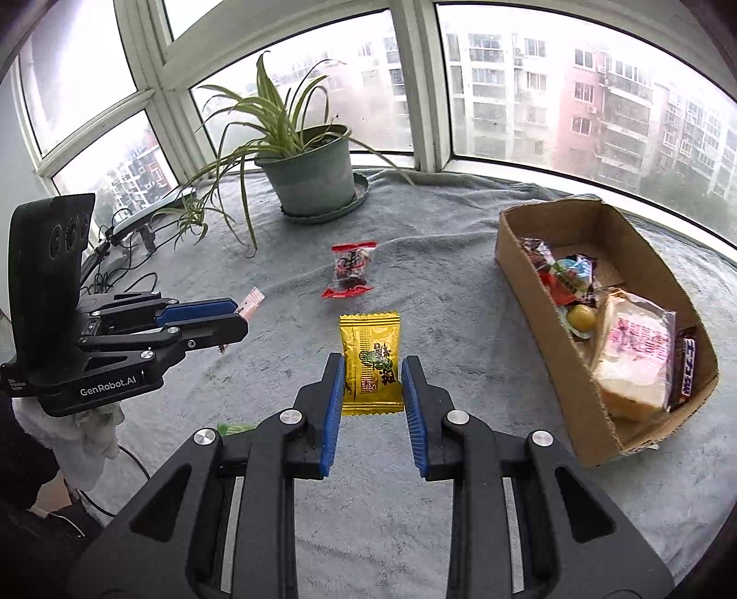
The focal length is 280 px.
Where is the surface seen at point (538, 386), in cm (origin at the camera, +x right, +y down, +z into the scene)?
(13.9, 7.9, 19.6)

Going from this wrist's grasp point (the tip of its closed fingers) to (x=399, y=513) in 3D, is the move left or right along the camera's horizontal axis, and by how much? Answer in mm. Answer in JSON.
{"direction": "right", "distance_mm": 20}

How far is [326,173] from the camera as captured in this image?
35.8cm

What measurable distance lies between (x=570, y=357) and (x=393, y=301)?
176 mm

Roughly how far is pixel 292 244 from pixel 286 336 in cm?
15.5

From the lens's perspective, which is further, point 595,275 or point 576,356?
point 595,275

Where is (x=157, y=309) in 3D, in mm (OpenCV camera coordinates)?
(-150, 13, 160)

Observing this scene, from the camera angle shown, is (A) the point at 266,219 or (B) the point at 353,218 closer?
(B) the point at 353,218

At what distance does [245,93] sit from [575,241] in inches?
28.23

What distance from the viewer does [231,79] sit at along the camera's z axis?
475 mm

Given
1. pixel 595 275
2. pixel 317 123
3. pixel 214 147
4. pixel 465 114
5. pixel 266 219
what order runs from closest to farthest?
pixel 595 275, pixel 465 114, pixel 266 219, pixel 317 123, pixel 214 147

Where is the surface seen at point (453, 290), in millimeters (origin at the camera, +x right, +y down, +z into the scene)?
(84, -1, 281)

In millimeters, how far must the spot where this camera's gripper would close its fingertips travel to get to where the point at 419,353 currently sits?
122

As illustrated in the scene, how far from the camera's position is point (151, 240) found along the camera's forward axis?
48.7cm

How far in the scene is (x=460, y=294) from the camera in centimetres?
27.6

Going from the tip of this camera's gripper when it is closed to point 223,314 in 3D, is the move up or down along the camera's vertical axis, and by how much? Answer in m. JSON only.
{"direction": "up", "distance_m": 0.022}

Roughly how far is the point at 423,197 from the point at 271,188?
1.074ft

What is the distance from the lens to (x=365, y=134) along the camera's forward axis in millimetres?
485

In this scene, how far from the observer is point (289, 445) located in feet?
0.223

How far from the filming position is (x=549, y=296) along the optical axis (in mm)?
180

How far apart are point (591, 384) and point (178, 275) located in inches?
21.47

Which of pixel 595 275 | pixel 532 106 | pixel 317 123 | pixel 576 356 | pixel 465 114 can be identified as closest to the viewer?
pixel 576 356

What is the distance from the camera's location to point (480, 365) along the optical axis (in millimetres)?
223

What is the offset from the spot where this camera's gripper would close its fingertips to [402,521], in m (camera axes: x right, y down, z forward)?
(0.022, 0.125, 0.021)

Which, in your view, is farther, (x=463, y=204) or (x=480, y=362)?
(x=463, y=204)

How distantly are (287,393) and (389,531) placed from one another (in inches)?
5.82

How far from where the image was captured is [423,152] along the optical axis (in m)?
0.405
